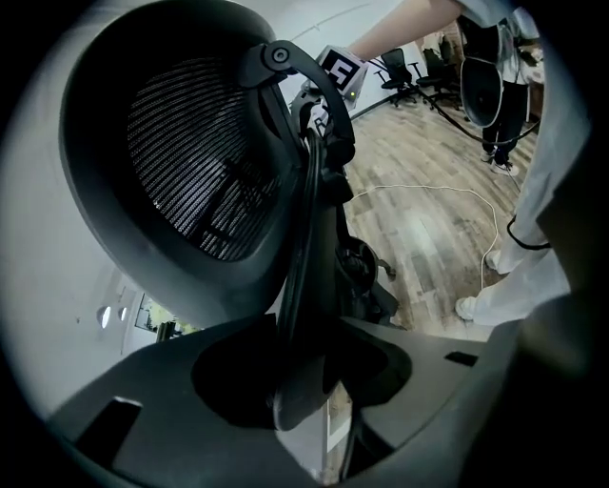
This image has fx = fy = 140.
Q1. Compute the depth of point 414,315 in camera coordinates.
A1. 70 cm

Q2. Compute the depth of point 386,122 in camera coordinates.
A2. 176 cm

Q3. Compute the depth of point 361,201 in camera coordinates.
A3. 142 cm

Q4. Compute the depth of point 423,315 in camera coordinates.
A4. 66 cm

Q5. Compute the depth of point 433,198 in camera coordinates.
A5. 91 cm

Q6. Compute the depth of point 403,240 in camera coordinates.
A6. 96 cm

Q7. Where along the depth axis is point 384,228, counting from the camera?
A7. 112 cm

